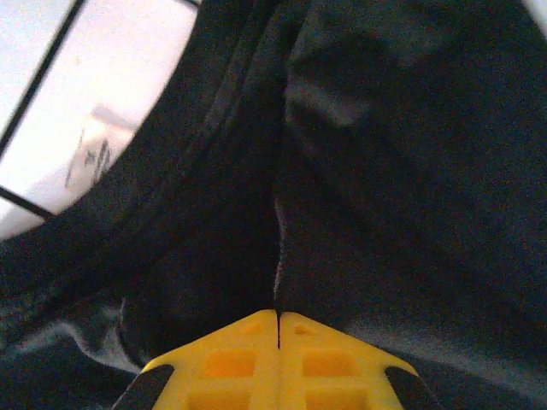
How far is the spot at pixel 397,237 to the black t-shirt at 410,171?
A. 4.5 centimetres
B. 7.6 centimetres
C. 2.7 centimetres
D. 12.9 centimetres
C

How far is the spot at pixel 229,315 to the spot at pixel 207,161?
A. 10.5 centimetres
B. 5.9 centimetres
B

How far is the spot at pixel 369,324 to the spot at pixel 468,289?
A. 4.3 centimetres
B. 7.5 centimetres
A

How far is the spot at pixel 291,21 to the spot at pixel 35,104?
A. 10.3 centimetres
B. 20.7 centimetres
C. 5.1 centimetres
A

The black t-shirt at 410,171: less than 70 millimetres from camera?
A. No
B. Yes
A

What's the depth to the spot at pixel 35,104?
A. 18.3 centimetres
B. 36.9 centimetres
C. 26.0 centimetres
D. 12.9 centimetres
D

